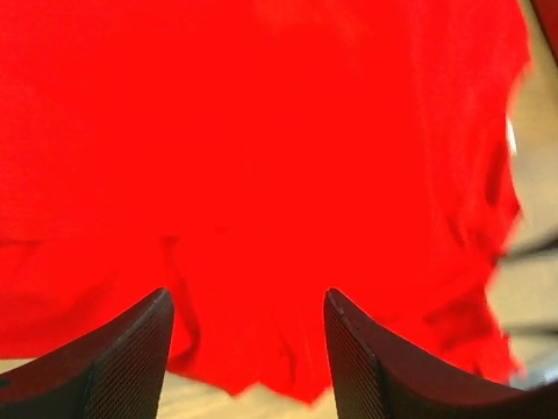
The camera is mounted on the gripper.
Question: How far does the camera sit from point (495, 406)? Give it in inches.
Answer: 1.6 in.

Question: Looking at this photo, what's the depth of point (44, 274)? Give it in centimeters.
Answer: 20.9 cm.

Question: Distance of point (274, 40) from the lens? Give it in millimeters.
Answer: 286 mm.

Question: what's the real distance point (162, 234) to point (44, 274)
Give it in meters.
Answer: 0.062 m.

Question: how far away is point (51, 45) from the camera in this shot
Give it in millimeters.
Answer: 208 mm.

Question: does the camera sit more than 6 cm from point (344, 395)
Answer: Yes.

